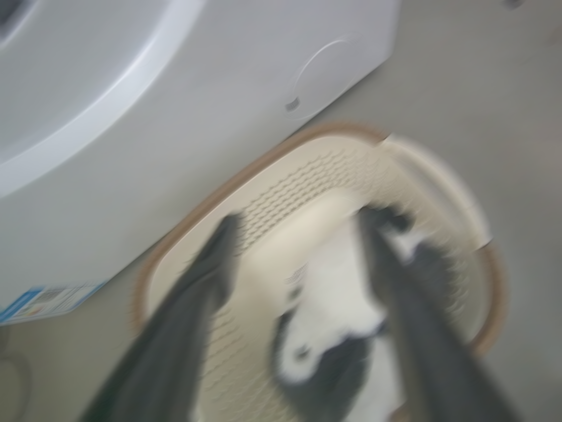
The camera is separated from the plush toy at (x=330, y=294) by 26.0 cm.
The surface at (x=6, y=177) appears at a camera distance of 22.2 cm.
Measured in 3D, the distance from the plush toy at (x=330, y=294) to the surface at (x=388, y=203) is 13.0 cm.
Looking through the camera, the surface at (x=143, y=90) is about 21.7 cm away.
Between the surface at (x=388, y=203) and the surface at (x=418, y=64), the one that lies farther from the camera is the surface at (x=418, y=64).
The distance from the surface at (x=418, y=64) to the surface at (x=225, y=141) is 31.5 cm.
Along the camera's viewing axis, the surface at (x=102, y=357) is 46.7 cm out.
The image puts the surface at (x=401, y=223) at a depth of 26.5 cm.
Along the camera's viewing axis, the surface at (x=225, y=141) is 32.5 cm out.
